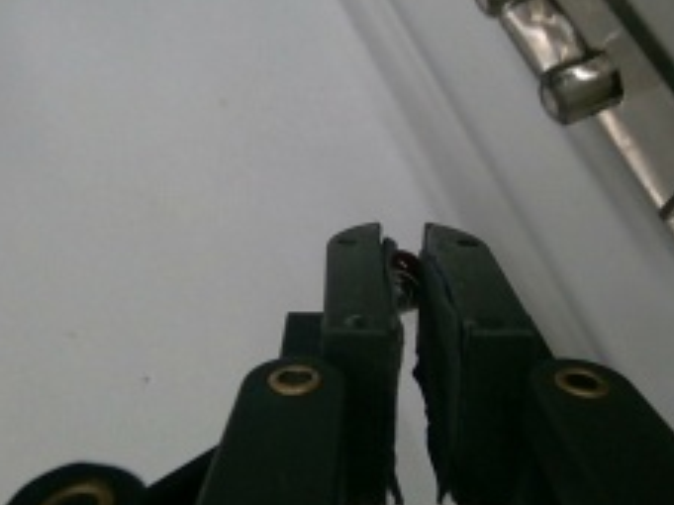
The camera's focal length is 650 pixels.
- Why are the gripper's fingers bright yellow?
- They aren't bright yellow; the gripper's fingers are black or very dark.
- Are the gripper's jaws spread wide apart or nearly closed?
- The jaws are nearly closed, with only a narrow gap between them.
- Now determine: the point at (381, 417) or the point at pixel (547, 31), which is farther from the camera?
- the point at pixel (547, 31)
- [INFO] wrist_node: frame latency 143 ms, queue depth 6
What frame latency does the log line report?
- 143 ms
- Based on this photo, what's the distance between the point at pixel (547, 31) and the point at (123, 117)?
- 4.5 inches
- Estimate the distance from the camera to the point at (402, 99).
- 6.5 inches
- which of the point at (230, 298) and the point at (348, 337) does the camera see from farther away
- the point at (230, 298)
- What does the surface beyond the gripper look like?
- A plain, pale grey or white surface
